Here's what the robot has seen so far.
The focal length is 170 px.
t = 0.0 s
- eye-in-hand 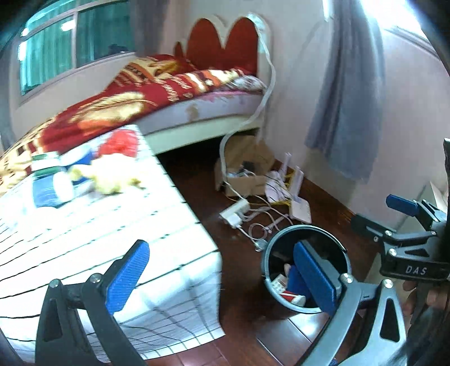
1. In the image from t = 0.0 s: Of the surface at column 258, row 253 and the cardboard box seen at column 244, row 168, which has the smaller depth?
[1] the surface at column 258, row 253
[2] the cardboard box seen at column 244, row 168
[1] the surface at column 258, row 253
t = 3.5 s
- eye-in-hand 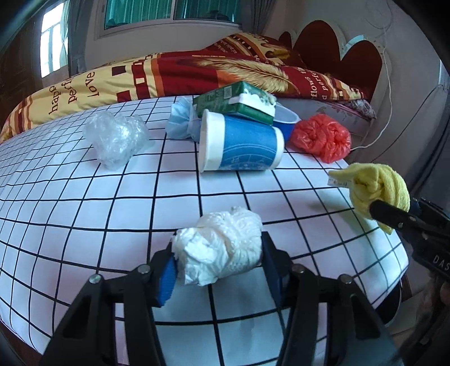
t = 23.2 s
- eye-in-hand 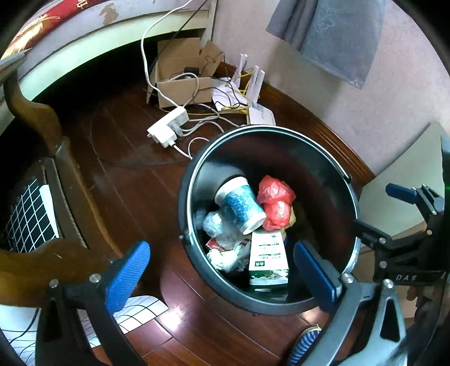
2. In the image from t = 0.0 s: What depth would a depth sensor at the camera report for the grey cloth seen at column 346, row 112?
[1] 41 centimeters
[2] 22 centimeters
[1] 41 centimeters
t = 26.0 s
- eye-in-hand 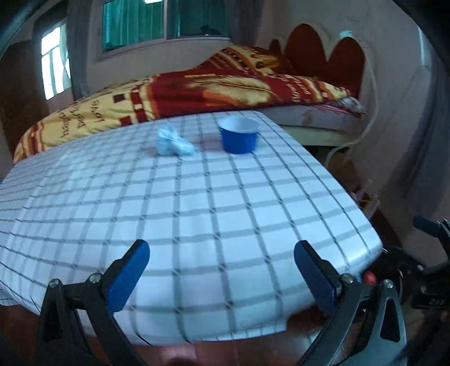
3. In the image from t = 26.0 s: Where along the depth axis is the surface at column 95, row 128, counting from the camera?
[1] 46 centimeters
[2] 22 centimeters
[1] 46 centimeters
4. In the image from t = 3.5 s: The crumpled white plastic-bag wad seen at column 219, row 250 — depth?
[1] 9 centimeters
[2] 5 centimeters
[1] 9 centimeters
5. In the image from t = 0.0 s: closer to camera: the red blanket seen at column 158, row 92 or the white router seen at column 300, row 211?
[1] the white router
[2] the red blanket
[2] the red blanket
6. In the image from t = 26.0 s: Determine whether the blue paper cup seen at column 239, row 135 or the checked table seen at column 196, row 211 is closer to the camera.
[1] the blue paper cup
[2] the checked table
[2] the checked table
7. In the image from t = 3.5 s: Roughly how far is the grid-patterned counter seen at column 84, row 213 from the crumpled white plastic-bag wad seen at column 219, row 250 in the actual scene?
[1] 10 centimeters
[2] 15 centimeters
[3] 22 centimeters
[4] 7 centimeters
[2] 15 centimeters
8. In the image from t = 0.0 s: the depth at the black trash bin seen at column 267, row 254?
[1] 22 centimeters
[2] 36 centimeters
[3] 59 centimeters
[2] 36 centimeters
